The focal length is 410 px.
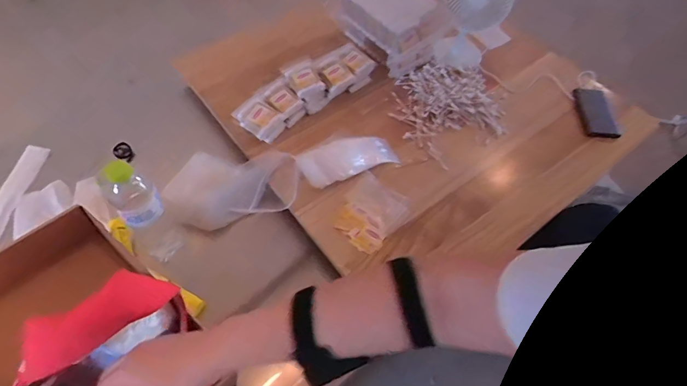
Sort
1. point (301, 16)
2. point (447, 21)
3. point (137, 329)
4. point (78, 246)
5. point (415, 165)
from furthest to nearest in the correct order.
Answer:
point (301, 16) → point (447, 21) → point (415, 165) → point (78, 246) → point (137, 329)

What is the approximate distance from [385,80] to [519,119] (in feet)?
1.042

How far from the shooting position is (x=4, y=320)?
0.562 meters

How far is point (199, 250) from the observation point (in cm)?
75.7

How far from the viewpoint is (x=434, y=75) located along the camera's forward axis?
893 millimetres

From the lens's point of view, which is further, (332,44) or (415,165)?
(332,44)

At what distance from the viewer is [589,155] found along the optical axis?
85.7 centimetres

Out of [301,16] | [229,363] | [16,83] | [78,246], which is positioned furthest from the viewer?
[16,83]

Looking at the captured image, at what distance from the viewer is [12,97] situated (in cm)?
126.7

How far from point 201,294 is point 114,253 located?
15.9cm

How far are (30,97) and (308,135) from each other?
1033 mm

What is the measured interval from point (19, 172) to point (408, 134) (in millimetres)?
747

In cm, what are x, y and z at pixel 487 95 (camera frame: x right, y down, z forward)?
(31.0, -21.0, 88.6)

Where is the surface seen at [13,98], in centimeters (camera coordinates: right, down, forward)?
(-101.6, -29.0, 126.9)

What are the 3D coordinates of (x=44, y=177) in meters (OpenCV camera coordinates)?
(-0.571, -0.029, 0.787)

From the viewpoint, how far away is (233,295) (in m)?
0.765

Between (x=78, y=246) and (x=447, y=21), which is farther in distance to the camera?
(x=447, y=21)

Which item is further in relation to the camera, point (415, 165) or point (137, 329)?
point (415, 165)

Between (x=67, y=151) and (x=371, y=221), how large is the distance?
0.644 m

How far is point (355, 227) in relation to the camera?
722 mm

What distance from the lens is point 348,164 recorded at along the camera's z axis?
76.0cm

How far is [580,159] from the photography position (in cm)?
85.3

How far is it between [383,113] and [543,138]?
0.339 meters
